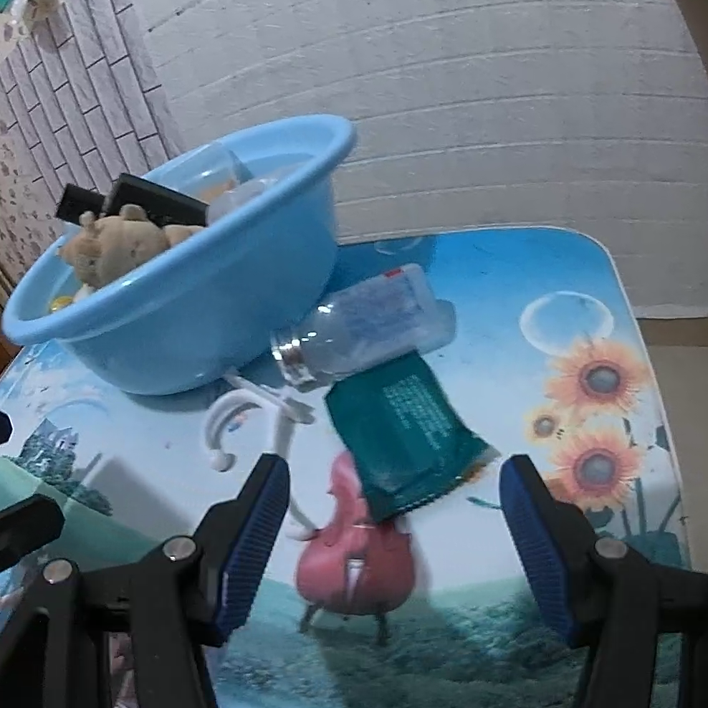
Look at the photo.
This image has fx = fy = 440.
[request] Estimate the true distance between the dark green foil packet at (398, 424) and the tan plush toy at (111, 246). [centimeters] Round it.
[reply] about 18 cm
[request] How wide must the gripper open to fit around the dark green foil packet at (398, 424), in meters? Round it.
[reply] about 0.05 m
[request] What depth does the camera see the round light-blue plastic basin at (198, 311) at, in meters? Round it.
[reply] about 0.19 m
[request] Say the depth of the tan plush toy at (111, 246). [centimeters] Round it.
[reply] about 20 cm
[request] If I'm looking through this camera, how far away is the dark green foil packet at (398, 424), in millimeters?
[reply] about 181 mm
